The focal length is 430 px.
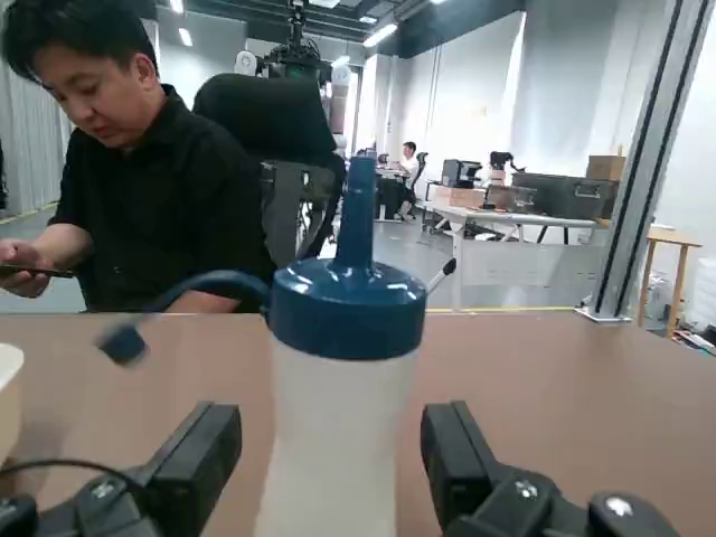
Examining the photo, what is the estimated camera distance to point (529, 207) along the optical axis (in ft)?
8.009

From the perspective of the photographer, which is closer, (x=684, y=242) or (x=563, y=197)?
(x=684, y=242)

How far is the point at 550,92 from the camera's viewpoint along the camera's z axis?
4697 mm

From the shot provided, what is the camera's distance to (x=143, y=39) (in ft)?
2.195

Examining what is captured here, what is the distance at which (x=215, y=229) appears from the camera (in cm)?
77.1

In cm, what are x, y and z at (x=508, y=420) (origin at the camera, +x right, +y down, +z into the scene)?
(12.2, 12.2, 35.8)

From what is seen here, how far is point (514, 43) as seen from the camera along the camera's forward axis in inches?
196.44

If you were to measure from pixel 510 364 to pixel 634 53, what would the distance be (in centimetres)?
455.2

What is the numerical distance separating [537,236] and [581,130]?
1.359m

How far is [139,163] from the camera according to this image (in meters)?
0.749

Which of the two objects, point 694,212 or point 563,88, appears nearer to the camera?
point 694,212

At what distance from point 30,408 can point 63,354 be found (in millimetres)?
89

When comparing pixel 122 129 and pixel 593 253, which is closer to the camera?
pixel 122 129

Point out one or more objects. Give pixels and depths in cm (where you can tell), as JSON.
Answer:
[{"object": "black shirt", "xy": [147, 201], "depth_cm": 75.7}, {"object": "transparent sauce bottle", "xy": [341, 415]}]

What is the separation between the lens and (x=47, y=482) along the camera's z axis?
0.803ft

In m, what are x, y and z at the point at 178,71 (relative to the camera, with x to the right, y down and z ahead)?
(-2.327, -2.572, 5.460)

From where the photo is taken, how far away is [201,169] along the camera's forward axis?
0.747 metres

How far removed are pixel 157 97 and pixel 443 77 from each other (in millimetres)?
5702
